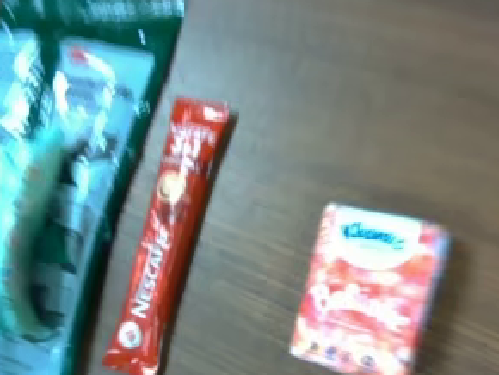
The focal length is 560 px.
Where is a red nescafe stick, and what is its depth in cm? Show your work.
Pixel: (200, 119)
Edges: (128, 374), (205, 101)
Apparent size = sqrt((205 - 128)^2 + (374 - 101)^2) = 284 px
Actual size: about 15.6 cm
Distance = focal length * actual size / apparent size = 560 * 15.6 / 284 = 30.8 cm
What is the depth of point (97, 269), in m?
0.32
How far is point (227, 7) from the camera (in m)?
0.32
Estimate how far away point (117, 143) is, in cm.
32.0
